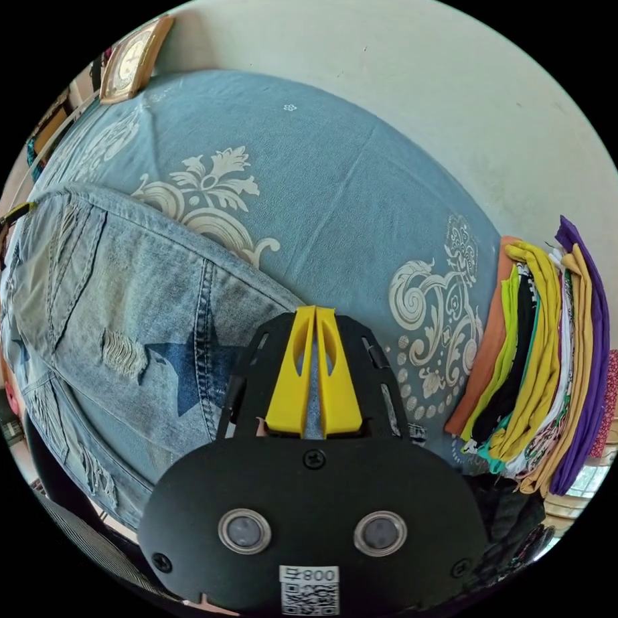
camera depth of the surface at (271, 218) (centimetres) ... 16.3
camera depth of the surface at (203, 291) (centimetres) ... 13.9
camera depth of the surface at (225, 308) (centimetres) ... 14.1
